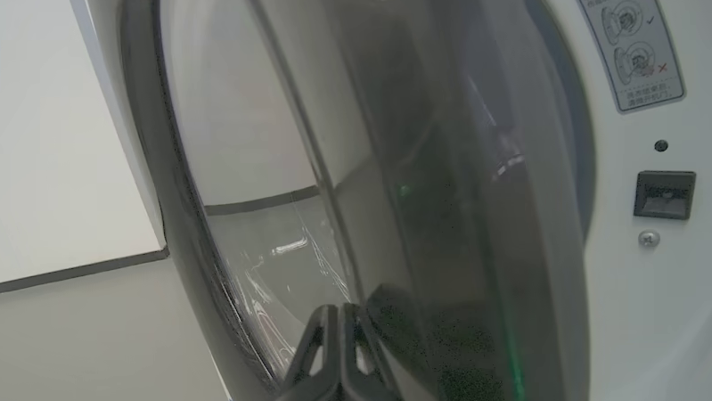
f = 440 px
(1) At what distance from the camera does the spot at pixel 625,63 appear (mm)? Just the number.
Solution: 192
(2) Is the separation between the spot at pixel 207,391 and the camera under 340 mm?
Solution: No.
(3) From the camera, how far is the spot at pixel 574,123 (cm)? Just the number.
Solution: 21.3
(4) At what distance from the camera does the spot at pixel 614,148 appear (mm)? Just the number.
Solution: 205
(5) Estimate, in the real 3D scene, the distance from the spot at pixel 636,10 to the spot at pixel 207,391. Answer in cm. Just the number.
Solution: 85.2
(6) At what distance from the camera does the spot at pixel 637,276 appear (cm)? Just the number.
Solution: 21.5
